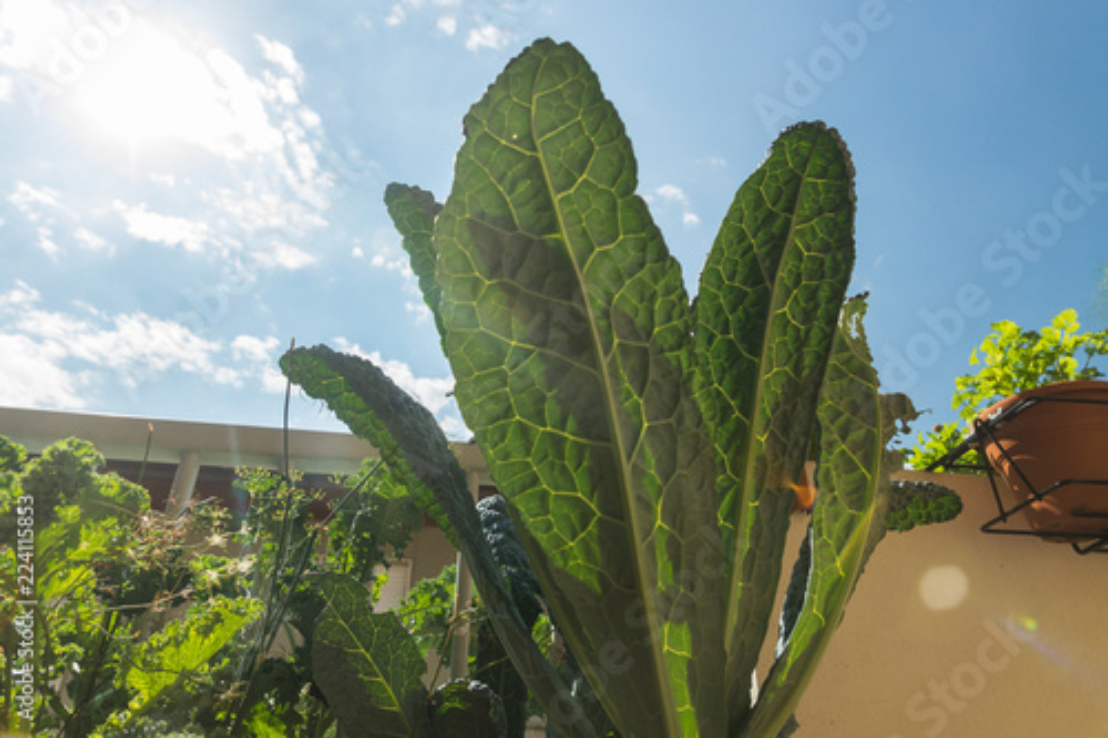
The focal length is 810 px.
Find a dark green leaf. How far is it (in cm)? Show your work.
Position in the image: (772, 360)
Edges: (732, 723), (803, 125)
Apparent span = √((803 − 732)² + (723 − 125)²) = 602 px
Actual span ≈ 26.0 cm
Distance from the camera = focal length × actual span ÷ apparent span = 810 × 26.0 ÷ 602 = 35.0 cm
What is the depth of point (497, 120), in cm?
29.9
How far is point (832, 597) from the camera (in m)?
0.34
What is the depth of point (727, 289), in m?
0.35
